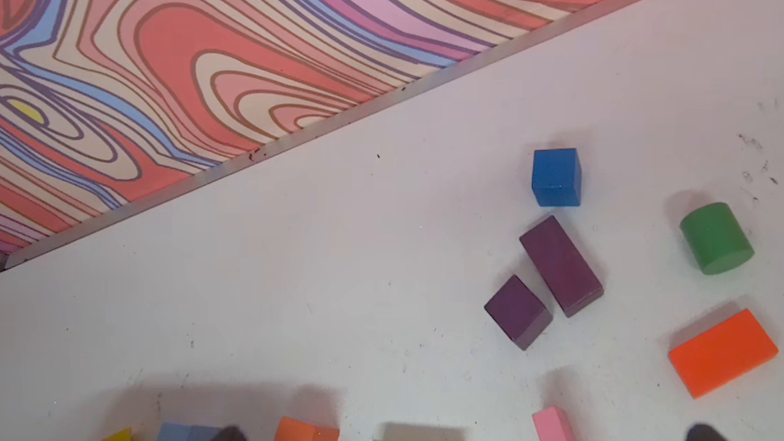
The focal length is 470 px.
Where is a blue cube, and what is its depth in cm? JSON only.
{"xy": [554, 162], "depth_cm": 33.8}
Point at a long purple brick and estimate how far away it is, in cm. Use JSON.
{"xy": [573, 282], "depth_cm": 31.0}
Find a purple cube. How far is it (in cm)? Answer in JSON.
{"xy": [521, 314], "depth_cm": 29.9}
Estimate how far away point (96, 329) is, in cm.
47.4
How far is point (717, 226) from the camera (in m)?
0.28
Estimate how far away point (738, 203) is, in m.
0.31
